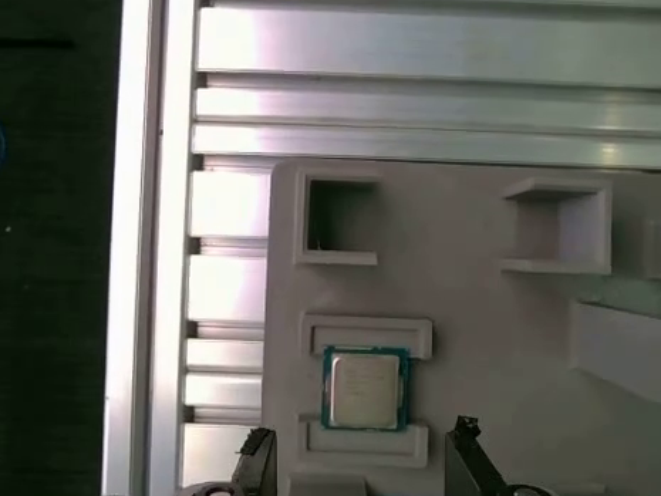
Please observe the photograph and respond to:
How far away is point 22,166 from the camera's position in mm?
1127

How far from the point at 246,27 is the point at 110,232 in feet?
3.115

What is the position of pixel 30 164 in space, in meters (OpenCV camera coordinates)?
(-0.608, -0.170, 1.127)

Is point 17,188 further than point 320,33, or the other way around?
point 17,188

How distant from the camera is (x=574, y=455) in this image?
0.868ft

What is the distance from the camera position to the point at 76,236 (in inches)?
44.30

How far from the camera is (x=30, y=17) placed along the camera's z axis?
1130 mm

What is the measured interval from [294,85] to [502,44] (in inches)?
4.04

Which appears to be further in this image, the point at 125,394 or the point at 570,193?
the point at 125,394

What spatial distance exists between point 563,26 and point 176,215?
0.208m

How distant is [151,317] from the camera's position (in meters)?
0.275

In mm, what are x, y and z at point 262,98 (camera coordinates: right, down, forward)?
(-33, -72, 270)

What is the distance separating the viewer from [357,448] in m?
0.254

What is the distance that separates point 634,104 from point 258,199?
7.42 inches

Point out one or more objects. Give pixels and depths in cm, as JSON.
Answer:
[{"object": "grey tray", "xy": [472, 348], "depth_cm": 26.3}, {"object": "cpu", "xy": [367, 388], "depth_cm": 24.9}, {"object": "slatted metal table", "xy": [444, 37], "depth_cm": 26.9}]

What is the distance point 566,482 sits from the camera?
0.869 feet

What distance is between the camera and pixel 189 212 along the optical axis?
10.67 inches

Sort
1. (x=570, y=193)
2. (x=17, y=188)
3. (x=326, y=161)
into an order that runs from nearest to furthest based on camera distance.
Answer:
(x=570, y=193) < (x=326, y=161) < (x=17, y=188)
